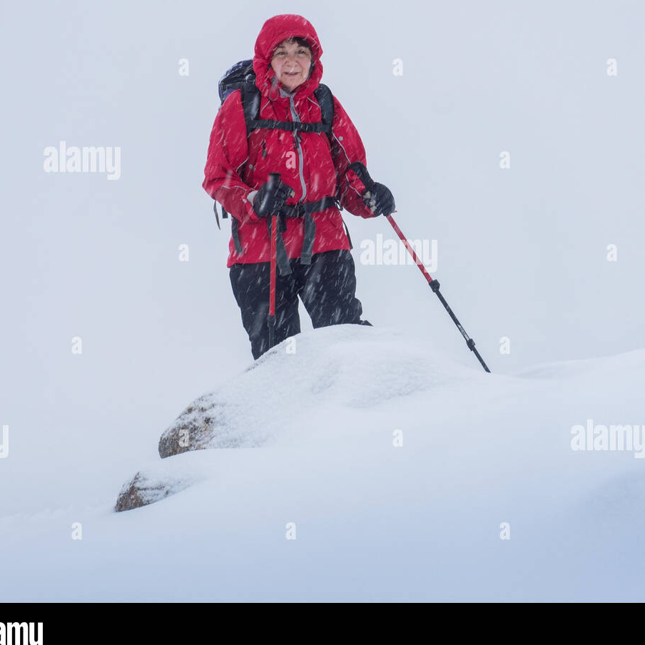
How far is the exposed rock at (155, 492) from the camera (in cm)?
321.7
